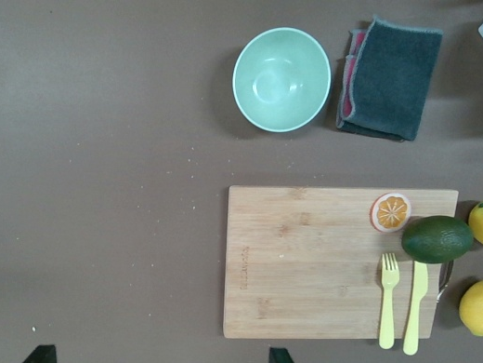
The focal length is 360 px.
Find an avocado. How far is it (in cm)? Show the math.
Position in the image: (434, 239)
Edges: (437, 216), (437, 262)
Span in the image = 262 - 216 = 46 px
True span: about 6.2 cm
Distance = focal length * true span / span in the image = 360 * 6.2 / 46 = 48.5 cm
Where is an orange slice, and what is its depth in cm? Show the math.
Position in the image: (390, 209)
Edges: (371, 212), (411, 212)
Span in the image = 411 - 371 = 40 px
True span: about 5.8 cm
Distance = focal length * true span / span in the image = 360 * 5.8 / 40 = 52.2 cm
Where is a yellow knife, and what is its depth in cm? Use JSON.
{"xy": [420, 276], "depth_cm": 53.4}
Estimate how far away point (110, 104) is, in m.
0.49
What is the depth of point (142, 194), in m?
0.52
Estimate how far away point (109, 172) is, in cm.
51.4
